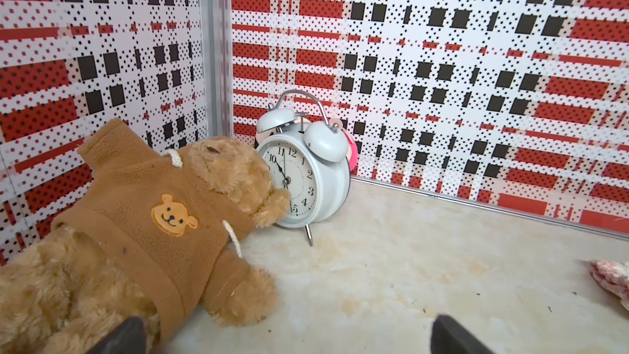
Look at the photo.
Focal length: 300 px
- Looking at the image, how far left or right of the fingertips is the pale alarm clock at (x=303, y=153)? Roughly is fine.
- Right: 2 centimetres.
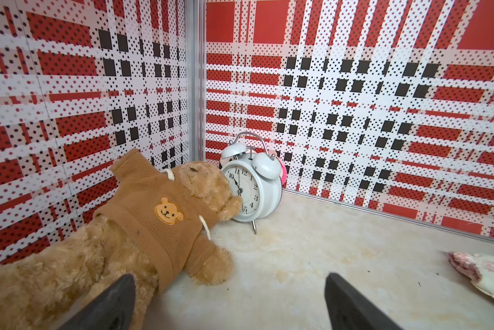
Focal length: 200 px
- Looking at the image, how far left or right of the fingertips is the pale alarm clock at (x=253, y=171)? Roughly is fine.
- Right: 4 centimetres.
